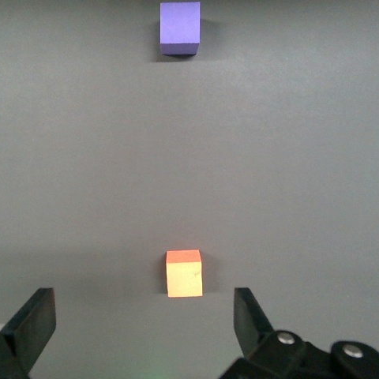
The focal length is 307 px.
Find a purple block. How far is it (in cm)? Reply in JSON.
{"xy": [179, 28], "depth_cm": 47.5}
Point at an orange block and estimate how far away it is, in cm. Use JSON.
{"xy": [185, 274], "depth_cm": 53.4}
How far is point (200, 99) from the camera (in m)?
0.54
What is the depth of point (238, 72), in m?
0.53
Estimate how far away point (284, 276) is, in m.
0.58
